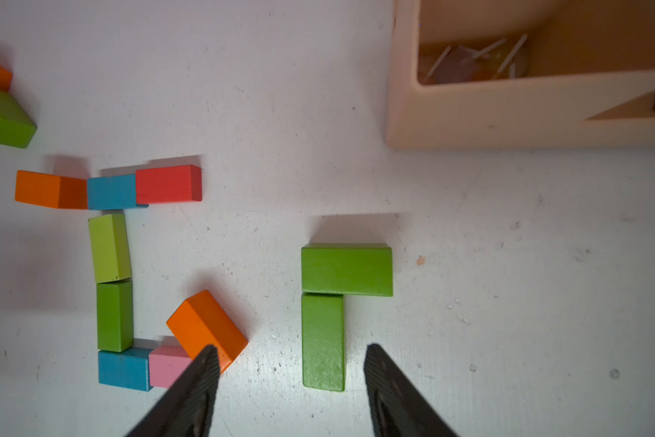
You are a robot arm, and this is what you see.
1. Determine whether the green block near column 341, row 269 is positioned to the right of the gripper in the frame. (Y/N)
Y
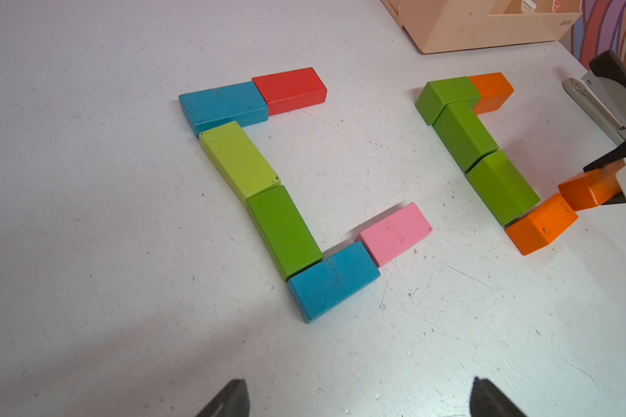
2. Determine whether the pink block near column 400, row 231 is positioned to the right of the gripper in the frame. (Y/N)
Y
